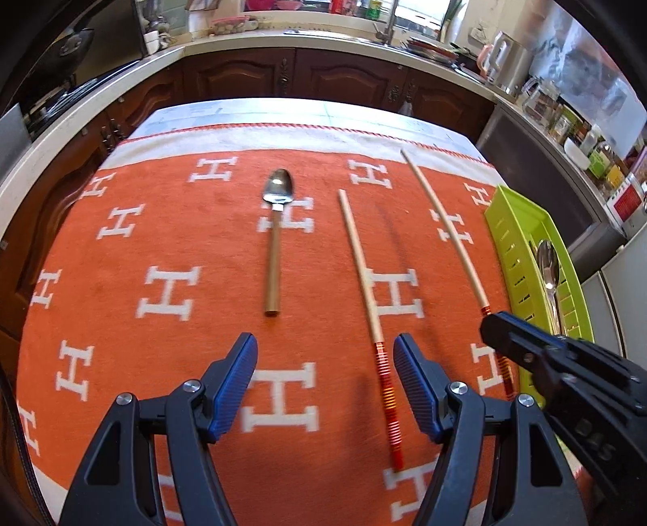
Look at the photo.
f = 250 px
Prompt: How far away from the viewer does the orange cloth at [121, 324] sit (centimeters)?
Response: 13.9cm

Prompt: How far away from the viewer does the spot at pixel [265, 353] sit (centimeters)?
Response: 15.0cm

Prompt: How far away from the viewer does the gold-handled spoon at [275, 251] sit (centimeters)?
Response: 18.6cm

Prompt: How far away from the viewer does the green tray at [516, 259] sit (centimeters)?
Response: 19.8cm

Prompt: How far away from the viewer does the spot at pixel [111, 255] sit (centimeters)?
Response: 16.4cm

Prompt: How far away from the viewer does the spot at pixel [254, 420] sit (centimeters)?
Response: 12.7cm

